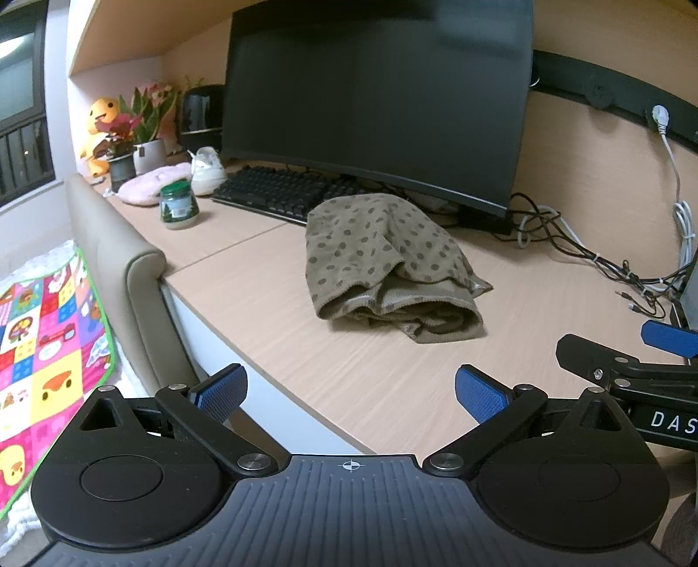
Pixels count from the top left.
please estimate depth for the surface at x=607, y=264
Approximately 0.506 m.
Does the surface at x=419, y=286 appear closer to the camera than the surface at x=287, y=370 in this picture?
No
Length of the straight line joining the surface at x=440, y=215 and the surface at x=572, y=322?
Approximately 0.365 m.
